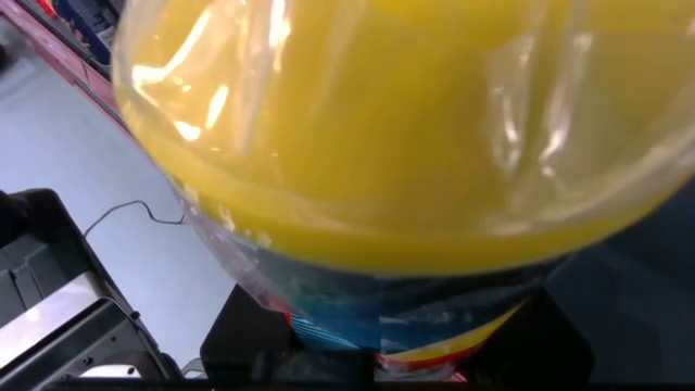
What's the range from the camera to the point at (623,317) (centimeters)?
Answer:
23.0 cm
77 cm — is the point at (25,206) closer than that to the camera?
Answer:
yes
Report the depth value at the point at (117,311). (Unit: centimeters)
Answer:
47.3 cm
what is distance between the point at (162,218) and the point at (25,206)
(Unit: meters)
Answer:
1.012 m
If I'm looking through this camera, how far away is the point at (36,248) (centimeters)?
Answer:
50.6 cm
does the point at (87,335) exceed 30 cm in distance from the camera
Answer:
yes
